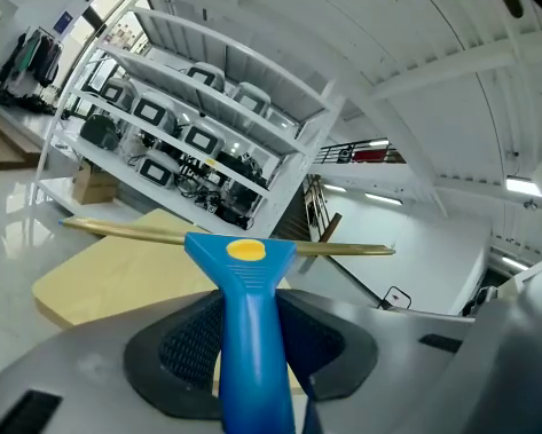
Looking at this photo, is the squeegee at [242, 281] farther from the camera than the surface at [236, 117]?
no

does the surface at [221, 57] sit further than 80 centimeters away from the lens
yes

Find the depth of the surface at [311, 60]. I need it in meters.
1.557 meters

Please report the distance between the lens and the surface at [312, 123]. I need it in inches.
64.8 inches

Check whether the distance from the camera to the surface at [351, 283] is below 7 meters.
yes

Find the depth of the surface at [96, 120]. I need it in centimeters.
91.9 centimeters

